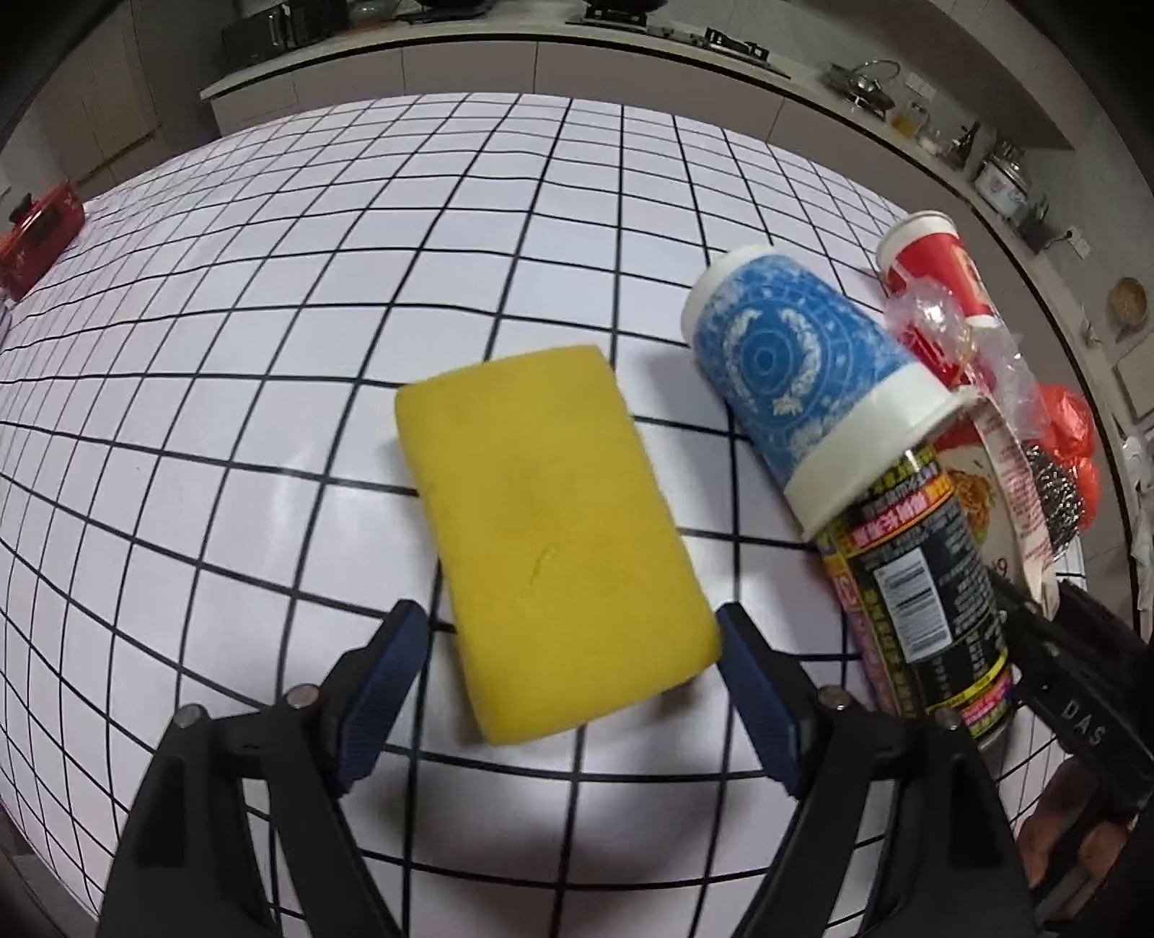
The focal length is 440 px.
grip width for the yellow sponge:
6 cm
